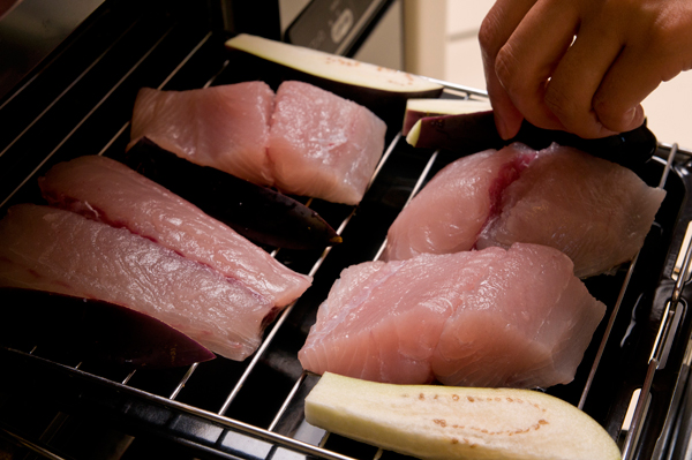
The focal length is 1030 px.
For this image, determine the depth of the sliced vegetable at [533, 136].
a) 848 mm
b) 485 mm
b
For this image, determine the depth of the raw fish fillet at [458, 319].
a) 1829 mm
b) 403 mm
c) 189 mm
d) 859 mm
b
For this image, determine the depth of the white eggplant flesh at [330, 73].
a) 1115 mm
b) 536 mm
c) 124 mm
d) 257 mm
b
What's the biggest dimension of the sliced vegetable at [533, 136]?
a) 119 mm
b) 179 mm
a
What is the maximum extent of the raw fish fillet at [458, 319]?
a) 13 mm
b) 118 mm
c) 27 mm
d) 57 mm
b
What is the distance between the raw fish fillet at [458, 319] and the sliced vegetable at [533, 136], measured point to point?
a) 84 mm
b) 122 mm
b
